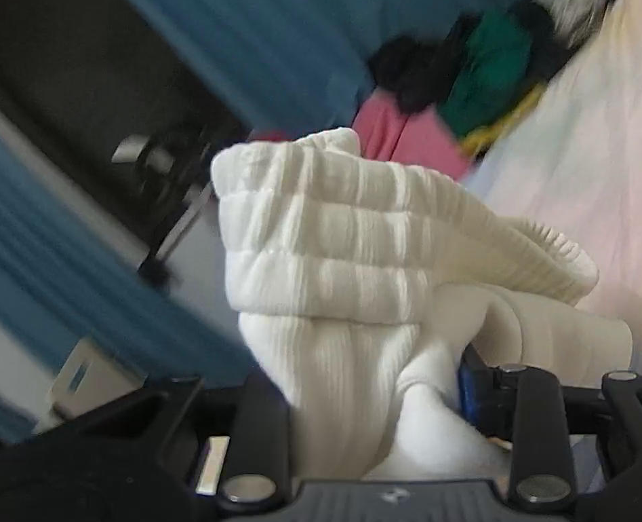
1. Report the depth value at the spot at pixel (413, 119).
1.43 m.
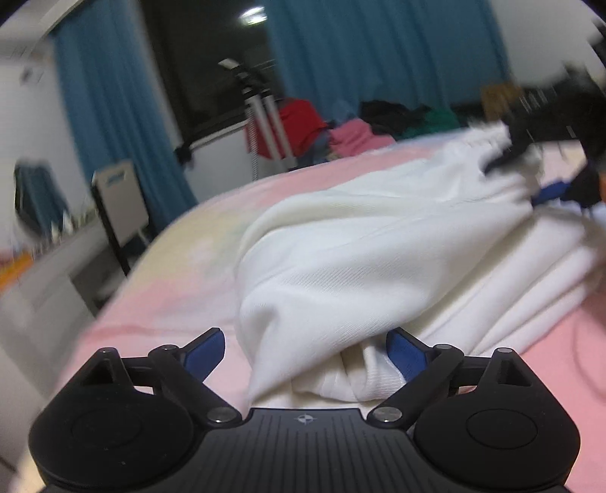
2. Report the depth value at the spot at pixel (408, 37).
1.25 m.
